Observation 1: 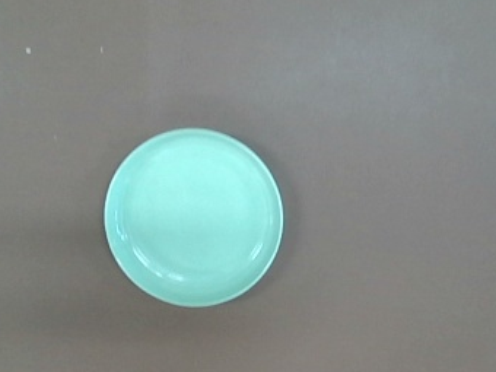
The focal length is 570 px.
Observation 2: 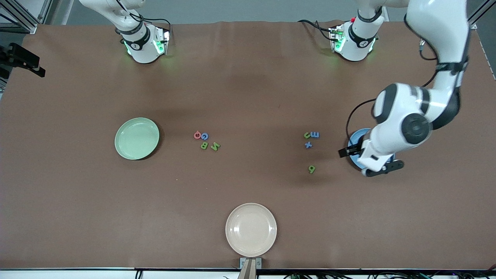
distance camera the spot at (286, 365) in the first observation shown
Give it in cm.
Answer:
66.6 centimeters
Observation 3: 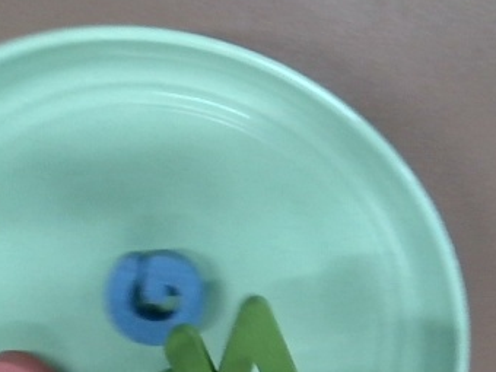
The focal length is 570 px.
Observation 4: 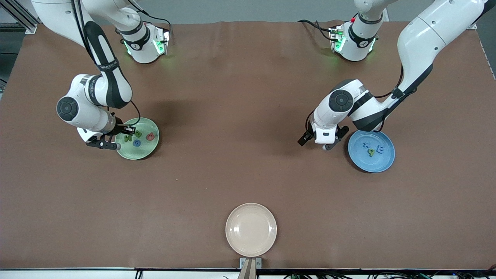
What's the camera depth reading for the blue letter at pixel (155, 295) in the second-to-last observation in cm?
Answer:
18.0 centimeters
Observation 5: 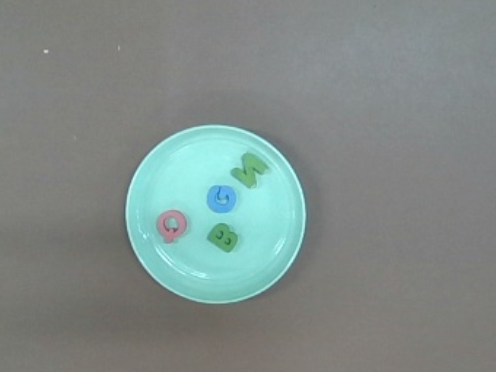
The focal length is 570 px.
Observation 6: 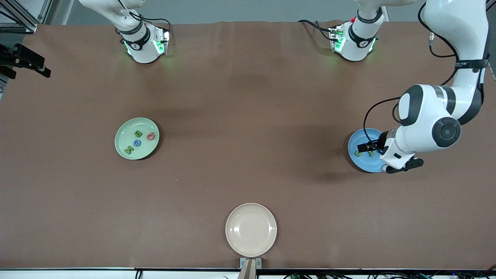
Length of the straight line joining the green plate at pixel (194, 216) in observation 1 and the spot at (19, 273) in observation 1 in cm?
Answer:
22.2 centimeters
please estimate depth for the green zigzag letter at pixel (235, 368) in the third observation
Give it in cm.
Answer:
15.5 centimeters
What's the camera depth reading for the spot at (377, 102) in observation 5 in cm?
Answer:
62.5 centimeters
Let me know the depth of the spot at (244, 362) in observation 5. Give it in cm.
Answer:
66.3 centimeters
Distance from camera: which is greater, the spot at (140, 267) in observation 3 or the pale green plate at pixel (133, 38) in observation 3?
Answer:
the spot at (140, 267) in observation 3
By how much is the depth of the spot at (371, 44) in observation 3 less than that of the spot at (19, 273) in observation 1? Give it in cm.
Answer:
49.4 centimeters
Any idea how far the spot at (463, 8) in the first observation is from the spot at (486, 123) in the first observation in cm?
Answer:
12.6 centimeters
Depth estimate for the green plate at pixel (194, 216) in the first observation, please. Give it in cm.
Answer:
64.9 centimeters
